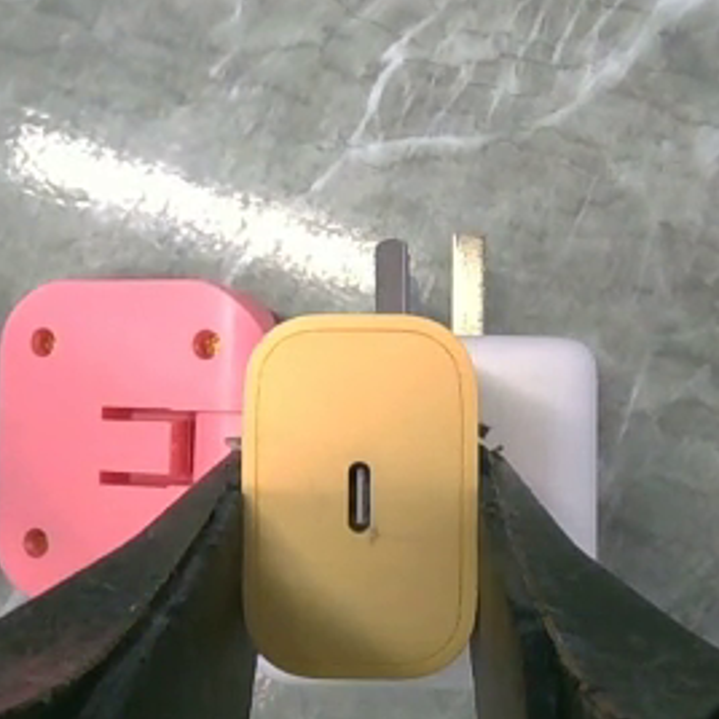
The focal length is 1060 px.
* **the yellow plug located at (360, 401) aperture needed:** 1 inch.
* **sensor-to-pink block located at (122, 368) distance:** 8 inches.
* **camera-to-yellow plug located at (360, 401) distance:** 5 inches.
